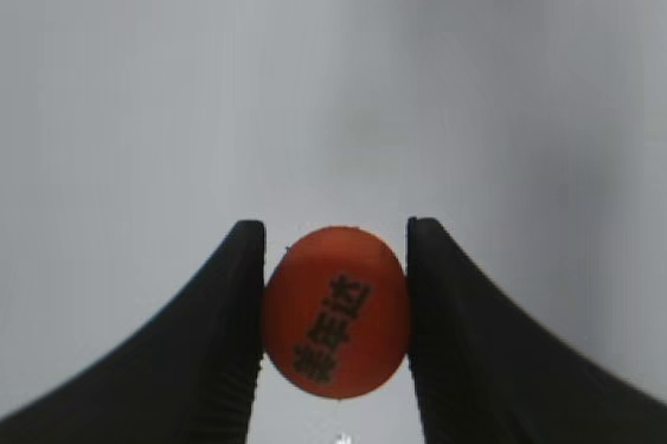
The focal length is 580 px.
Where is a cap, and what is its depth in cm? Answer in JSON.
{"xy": [335, 311], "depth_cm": 10.6}
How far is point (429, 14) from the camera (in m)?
0.235
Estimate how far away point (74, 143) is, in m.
0.251
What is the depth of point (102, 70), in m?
0.249
